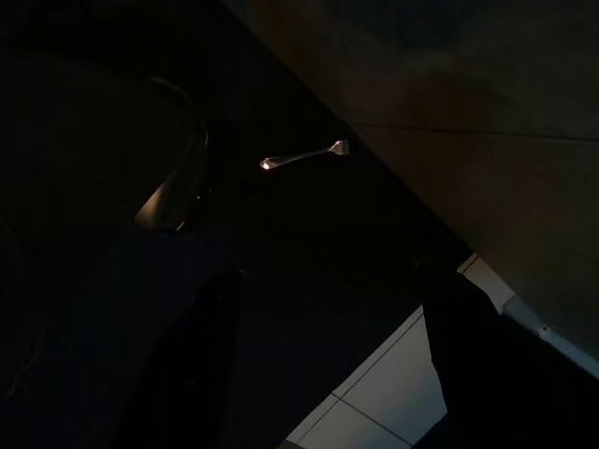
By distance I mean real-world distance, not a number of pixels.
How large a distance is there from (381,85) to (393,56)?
0.06 m

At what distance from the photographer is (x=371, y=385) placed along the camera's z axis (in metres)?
0.72

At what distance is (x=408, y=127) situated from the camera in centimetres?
32.4

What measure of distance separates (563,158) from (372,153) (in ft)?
1.35

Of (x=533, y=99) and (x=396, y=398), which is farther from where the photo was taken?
(x=396, y=398)

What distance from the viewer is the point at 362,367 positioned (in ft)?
2.32

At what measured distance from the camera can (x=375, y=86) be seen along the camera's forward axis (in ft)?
0.97

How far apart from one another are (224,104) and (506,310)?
63.9 centimetres

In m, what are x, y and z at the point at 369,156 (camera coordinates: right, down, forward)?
(0.108, -0.098, 0.599)

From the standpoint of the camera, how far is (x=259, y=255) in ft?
2.00

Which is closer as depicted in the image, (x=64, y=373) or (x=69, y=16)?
(x=69, y=16)

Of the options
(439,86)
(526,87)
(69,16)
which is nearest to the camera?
(526,87)

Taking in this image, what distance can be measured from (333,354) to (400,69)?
1.850 feet

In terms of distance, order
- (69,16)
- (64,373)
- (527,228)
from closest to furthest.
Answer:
(527,228) → (69,16) → (64,373)

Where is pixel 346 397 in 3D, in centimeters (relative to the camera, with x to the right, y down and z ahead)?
(8.8, 34.1, 72.1)

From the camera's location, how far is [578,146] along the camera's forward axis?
174 millimetres

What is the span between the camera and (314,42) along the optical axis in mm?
323

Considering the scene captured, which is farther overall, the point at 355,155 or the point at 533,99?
the point at 355,155

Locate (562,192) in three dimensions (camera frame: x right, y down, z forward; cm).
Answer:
(15.5, -1.5, 22.4)

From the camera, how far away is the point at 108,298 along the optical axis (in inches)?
23.28

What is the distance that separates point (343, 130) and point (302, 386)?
0.46 m

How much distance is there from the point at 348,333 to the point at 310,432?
22.0 cm

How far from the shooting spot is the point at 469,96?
20.2 centimetres
